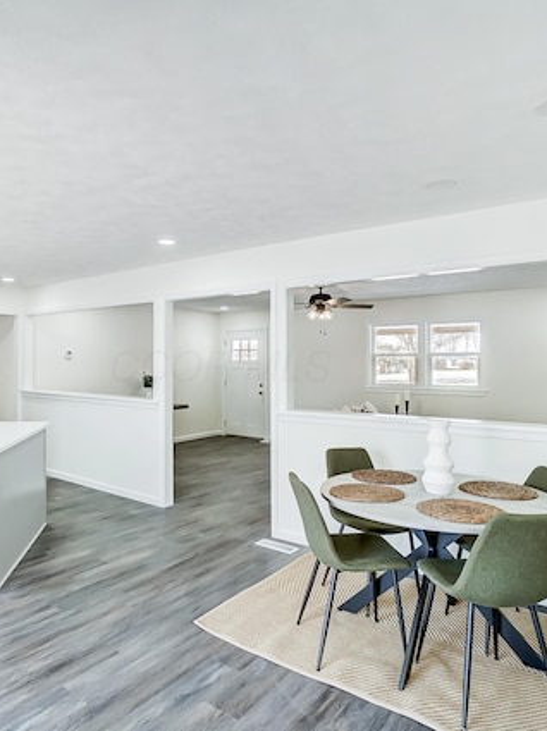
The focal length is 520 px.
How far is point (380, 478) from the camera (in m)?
3.190
